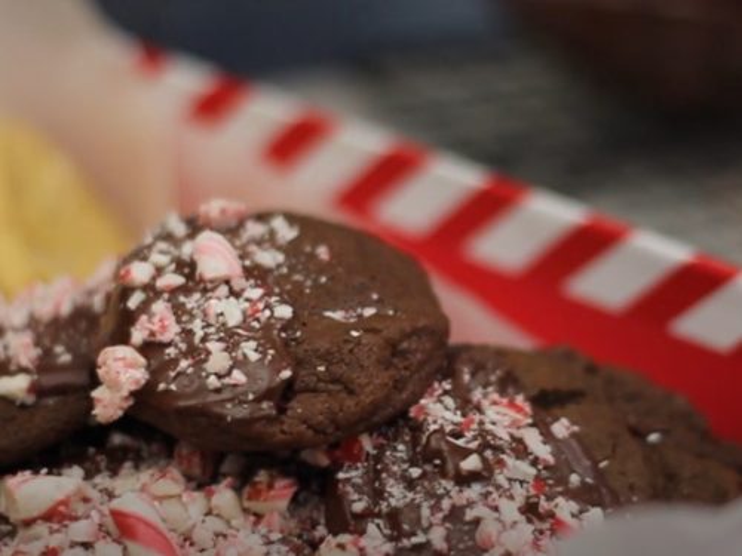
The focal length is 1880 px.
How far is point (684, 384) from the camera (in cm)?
37.9
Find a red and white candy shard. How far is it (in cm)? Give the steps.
Location: (117, 381)
Edge pixels: (103, 421), (129, 346)
Span in pixels = sqrt((129 - 103)^2 + (421 - 346)^2) = 79 px
Actual span: about 1.3 cm
Distance = focal length * actual span / span in pixels = 1880 * 1.3 / 79 = 30.9 cm
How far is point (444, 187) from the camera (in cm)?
44.2
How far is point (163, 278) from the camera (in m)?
0.32
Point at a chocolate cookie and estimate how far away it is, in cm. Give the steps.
Location: (266, 332)
Edge pixels: (103, 335), (447, 329)
Span in pixels = sqrt((447 - 103)^2 + (335 - 329)^2) = 344 px
Actual span: about 5.8 cm
Distance = focal length * actual span / span in pixels = 1880 * 5.8 / 344 = 31.7 cm
